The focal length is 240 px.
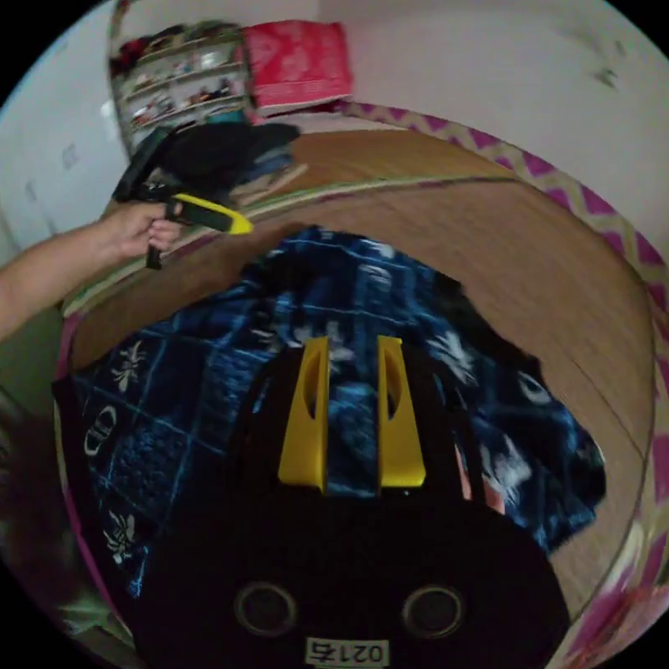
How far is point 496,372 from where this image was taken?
261 mm

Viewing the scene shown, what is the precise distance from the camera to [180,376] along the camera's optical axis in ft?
0.92

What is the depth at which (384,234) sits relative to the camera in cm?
46.0

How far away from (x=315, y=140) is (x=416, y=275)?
1101mm

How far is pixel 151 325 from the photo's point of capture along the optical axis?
326 mm

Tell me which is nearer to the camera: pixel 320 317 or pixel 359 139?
pixel 320 317

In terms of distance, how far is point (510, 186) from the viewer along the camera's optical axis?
794 mm

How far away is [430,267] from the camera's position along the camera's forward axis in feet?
1.33

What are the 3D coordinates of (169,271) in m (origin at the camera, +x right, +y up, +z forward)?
(-0.338, 0.127, 0.409)

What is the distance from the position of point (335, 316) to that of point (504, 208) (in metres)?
0.78

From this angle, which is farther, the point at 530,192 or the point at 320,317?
the point at 530,192

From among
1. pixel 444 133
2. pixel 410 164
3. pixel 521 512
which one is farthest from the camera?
pixel 444 133

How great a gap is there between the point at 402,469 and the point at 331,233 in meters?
0.43

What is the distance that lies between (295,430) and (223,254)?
45.0 cm

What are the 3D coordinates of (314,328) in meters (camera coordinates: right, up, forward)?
(-0.027, 0.008, 0.312)

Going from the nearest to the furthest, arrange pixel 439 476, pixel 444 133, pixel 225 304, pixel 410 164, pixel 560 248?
pixel 439 476 → pixel 225 304 → pixel 560 248 → pixel 410 164 → pixel 444 133

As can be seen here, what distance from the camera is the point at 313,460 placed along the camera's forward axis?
6.4 cm

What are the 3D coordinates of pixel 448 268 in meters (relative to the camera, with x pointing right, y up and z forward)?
(0.216, 0.129, 0.409)

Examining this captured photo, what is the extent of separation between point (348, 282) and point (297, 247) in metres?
0.12

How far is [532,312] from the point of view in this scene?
35.2cm

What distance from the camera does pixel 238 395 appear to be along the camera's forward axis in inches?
10.32

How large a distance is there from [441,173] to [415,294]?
758 mm

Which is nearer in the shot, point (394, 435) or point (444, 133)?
point (394, 435)
